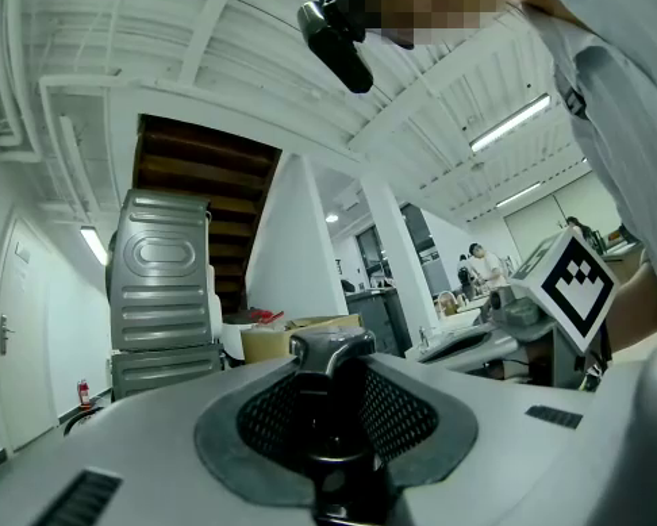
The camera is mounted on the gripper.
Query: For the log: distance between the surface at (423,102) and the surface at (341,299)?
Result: Around 2.06 m.
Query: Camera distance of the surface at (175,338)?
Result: 0.81 m, roughly.
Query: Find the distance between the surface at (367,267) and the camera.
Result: Depth: 4.63 m.
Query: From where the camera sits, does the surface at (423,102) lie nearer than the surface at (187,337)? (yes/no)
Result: no
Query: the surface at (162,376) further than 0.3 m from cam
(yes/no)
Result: yes
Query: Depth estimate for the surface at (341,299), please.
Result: About 1.56 m from the camera.
